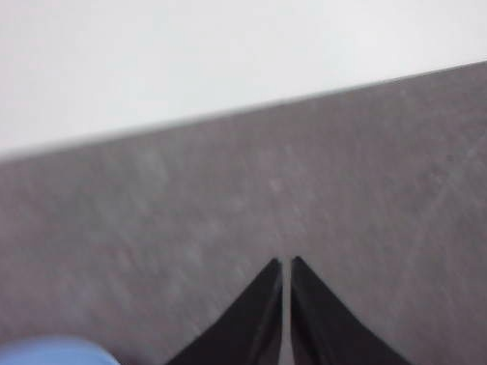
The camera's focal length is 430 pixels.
How should the jaws travel relative to themselves to get to the blue plate @ column 42, row 363? Answer in a sentence.
To touch the blue plate @ column 42, row 363, the robot must shift its gripper 16.9 cm to the left, 16.6 cm down and 13.2 cm forward.
